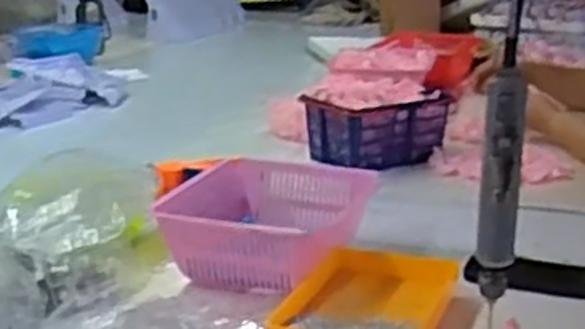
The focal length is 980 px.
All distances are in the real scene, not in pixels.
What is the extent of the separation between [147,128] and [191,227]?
0.81 meters

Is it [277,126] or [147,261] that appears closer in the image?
[147,261]

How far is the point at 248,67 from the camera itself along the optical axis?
2.37 metres

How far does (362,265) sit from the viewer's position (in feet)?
3.77

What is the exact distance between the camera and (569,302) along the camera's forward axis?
109.0 centimetres

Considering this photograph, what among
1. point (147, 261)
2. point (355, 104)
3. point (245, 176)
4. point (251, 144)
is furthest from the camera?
point (251, 144)

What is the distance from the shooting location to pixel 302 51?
256.7 centimetres

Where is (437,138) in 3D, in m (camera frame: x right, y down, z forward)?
(0.236, -0.043, 1.608)

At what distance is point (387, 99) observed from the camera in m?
1.57

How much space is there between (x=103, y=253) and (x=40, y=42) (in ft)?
4.51

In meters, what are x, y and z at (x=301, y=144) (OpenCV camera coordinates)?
(0.015, -0.035, 1.727)

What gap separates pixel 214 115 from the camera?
1954 mm

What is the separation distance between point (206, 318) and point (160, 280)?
0.612 feet

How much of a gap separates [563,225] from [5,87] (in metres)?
1.11

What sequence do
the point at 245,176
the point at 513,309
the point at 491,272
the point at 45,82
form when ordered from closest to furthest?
the point at 491,272 → the point at 513,309 → the point at 245,176 → the point at 45,82

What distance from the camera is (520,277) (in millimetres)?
1121

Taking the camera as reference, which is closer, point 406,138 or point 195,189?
point 195,189

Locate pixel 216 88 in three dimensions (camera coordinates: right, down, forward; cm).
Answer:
(-16.8, -16.7, 216.1)

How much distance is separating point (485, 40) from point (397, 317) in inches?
64.63

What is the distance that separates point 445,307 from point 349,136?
1.828 feet

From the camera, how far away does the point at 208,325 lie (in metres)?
0.96

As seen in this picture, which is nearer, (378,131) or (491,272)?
(491,272)

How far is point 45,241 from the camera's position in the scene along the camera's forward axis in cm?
91.1
